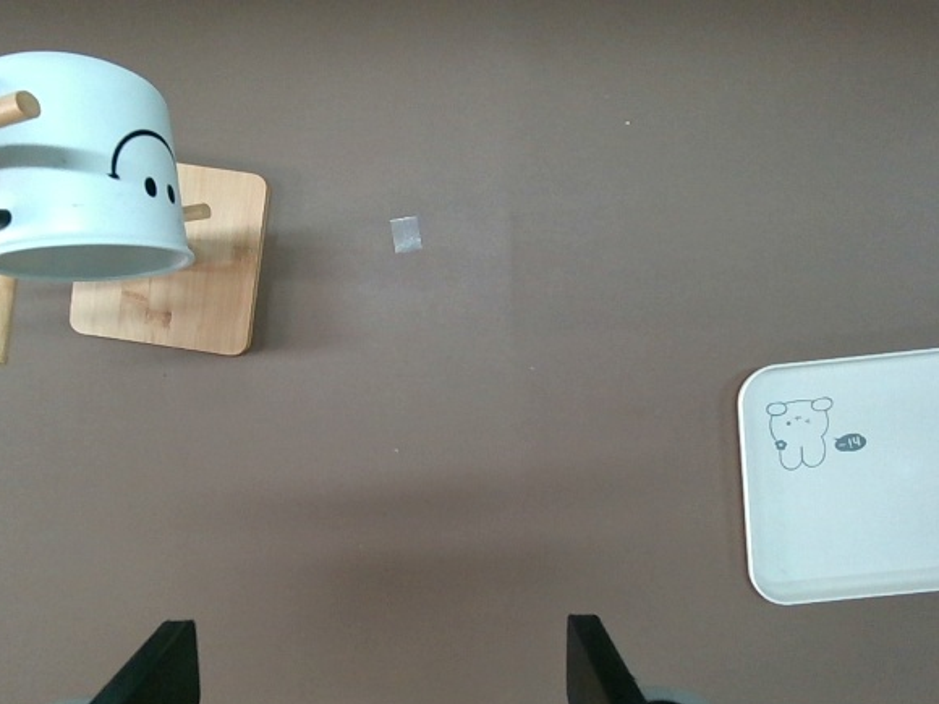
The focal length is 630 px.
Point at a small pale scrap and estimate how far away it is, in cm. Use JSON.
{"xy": [405, 227], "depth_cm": 55.3}
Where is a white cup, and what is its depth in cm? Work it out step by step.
Position in the image: (76, 186)
Edges: (24, 52), (57, 280)
Apparent size = √((57 - 24)² + (280 - 52)²) = 230 px
True size ≈ 10.3 cm
Distance = focal length · true size / apparent size = 630 · 10.3 / 230 = 28.2 cm
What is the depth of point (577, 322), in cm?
55.5
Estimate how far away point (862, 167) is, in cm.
54.4
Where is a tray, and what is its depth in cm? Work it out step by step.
Position in the image: (839, 432)
Edges: (836, 359), (852, 598)
Apparent size = √((852 - 836)² + (598 - 359)²) = 240 px
True size ≈ 21.8 cm
Distance = focal length · true size / apparent size = 630 · 21.8 / 240 = 57.2 cm
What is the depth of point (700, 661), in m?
0.57
